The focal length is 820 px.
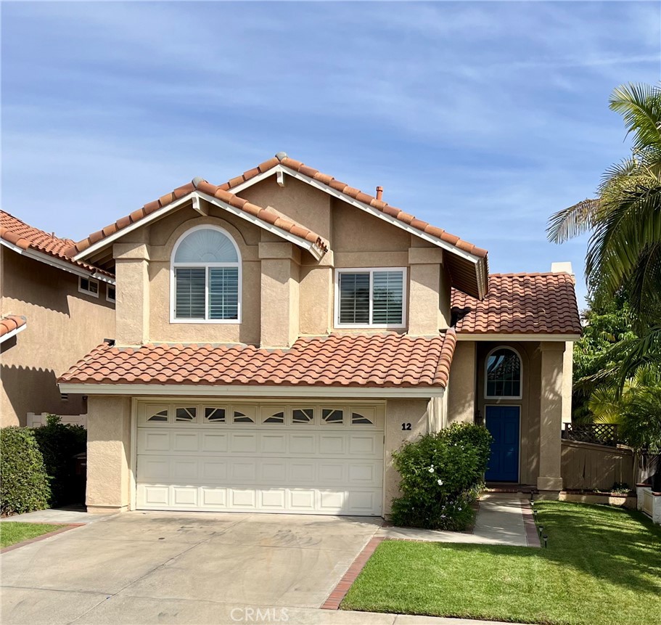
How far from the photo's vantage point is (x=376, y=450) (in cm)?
1595

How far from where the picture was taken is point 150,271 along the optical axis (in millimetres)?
17328

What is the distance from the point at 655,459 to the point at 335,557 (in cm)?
1040

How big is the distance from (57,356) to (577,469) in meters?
13.2

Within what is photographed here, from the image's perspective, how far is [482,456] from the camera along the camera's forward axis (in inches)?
651

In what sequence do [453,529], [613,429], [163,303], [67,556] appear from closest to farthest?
[67,556]
[453,529]
[163,303]
[613,429]

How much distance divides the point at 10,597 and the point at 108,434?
6018mm

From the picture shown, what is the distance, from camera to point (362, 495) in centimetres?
1592

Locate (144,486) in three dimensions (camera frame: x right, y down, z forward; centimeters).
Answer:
(-375, 352, 1650)

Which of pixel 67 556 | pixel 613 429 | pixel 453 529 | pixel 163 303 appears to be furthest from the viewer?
pixel 613 429

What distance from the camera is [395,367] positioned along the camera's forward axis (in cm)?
1551

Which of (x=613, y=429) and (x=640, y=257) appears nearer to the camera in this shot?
(x=640, y=257)

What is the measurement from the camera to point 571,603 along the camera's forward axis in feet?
32.5

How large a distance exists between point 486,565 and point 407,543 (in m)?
1.77

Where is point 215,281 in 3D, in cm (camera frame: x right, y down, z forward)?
(-243, -66, 1720)

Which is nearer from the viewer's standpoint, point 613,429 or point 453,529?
point 453,529

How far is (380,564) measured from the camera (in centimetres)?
1160

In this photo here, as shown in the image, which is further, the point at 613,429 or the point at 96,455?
the point at 613,429

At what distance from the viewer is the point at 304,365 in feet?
52.3

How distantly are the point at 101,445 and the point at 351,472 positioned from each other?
4.96 m

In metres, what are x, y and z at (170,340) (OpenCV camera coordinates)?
(-3.39, 0.60, 17.25)

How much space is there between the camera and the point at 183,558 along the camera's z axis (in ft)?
40.2

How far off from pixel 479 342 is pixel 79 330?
10582 millimetres
